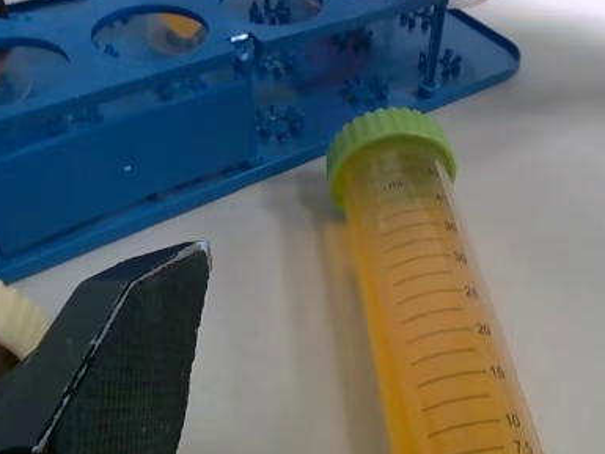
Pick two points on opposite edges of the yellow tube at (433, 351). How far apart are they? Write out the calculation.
Physical size ≈ 2.8 cm
Endpoints: (376, 364), (502, 336)
Apparent size = √((502 - 376)² + (364 - 336)²) = 129 px
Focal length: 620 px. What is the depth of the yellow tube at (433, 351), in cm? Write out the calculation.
Depth = focal length × physical size / apparent size = 620 × 2.8 / 129 = 13.5 cm
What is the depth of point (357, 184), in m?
0.168
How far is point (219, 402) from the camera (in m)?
0.138
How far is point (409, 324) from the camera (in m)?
0.133
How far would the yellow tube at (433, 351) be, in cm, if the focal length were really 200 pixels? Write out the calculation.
Depth = focal length × physical size / apparent size = 200 × 2.8 / 129 = 4.3 cm
